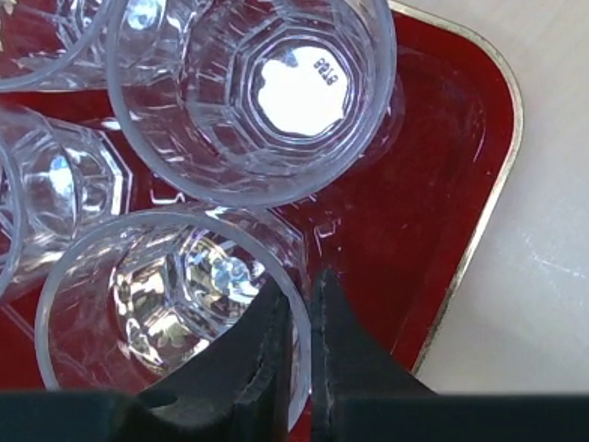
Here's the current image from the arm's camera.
Operator: is point 32,30 further away than 0.09 m from cam
Robot: yep
Operator: How far is point 17,68 from point 32,30 in metres? Leave out the unit.
Robot: 0.014
Operator: how far away is point 448,379 from the camera in this shot
I need it in metres. Leave out the unit.
Robot: 0.202
Operator: Give me the range from the camera to point 17,68. I need it in metres. Leave out the unit.
Robot: 0.204
